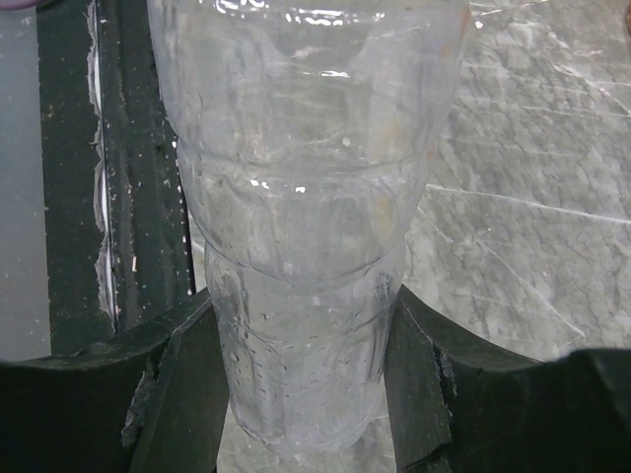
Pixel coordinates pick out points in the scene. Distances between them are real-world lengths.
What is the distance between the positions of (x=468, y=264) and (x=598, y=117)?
14.8 cm

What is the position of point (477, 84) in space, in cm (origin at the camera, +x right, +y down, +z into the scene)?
(12.0, -11.7, 29.9)

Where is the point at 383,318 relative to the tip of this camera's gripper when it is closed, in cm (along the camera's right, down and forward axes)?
(2.4, 0.8, -2.9)

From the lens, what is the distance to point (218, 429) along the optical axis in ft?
0.38

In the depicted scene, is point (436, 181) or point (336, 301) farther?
point (436, 181)

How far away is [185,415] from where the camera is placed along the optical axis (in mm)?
88

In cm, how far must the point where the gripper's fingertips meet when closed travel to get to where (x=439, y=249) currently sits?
15.8

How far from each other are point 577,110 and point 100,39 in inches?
15.71

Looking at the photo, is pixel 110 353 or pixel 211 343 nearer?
pixel 110 353

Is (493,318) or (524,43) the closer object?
(493,318)

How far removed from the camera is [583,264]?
26.7 centimetres

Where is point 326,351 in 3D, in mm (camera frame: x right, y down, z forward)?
(1, 36, 119)

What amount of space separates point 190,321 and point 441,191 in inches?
9.14

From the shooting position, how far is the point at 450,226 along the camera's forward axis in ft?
0.93

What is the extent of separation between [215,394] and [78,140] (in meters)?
0.30

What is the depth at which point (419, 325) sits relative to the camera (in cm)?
9.2

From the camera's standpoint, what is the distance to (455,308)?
27.1 cm

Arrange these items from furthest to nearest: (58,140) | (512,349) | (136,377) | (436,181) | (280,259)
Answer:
(58,140), (436,181), (512,349), (280,259), (136,377)

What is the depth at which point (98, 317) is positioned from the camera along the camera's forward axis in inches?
11.53

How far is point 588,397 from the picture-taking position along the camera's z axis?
0.04 metres

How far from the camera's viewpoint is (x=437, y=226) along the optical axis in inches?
11.13

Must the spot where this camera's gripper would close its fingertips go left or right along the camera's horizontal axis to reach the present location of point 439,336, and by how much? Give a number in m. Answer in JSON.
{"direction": "right", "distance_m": 0.031}

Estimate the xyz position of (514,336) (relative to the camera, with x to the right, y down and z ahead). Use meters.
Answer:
(0.131, 0.070, 0.264)

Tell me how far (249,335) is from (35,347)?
273mm

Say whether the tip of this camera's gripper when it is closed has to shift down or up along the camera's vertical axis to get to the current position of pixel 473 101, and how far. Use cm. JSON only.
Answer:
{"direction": "up", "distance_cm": 12.1}

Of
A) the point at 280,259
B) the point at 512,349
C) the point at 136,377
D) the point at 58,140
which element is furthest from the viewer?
the point at 58,140

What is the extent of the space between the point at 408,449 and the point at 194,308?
0.07 metres
